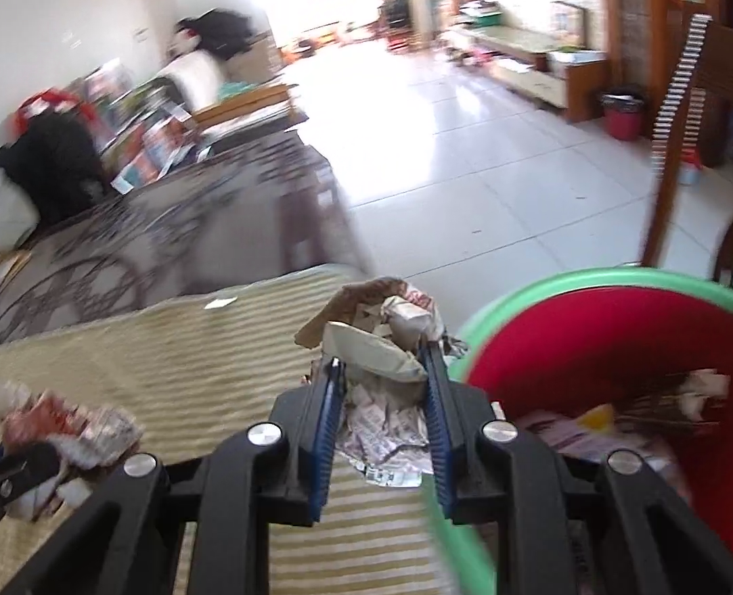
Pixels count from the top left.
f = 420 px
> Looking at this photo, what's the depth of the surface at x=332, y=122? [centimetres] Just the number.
291
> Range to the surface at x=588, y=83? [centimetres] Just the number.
198
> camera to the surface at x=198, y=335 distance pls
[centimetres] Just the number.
37
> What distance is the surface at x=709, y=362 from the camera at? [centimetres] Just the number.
22
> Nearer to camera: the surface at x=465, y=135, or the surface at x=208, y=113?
surface at x=208, y=113
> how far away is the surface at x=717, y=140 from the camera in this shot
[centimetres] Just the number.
140
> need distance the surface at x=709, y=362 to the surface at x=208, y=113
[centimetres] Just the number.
224
